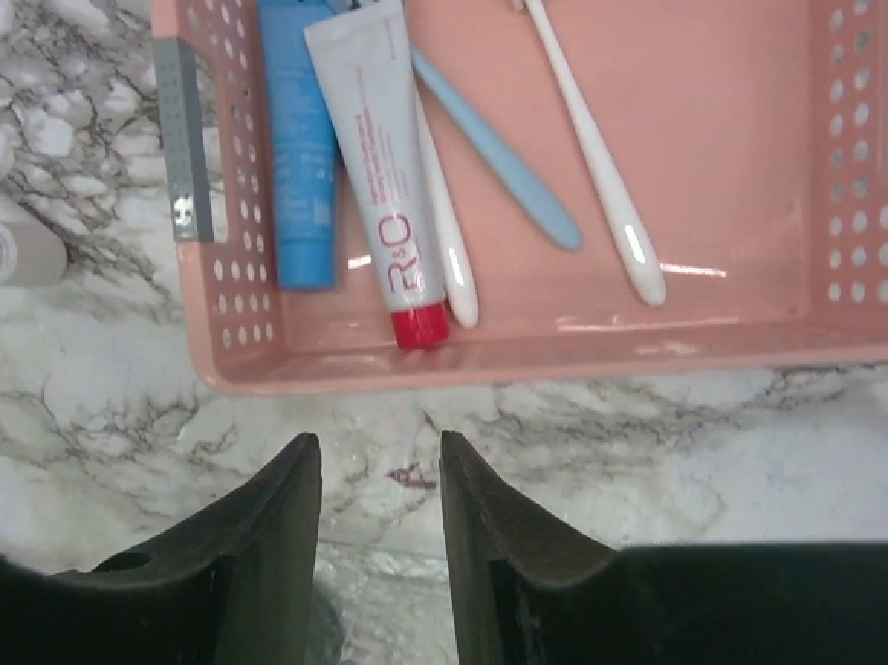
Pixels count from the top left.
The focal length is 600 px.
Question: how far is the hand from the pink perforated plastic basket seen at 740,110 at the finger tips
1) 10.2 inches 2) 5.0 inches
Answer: 1

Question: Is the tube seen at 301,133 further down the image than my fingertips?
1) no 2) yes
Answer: 1

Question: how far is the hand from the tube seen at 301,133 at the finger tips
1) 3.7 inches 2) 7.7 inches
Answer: 2

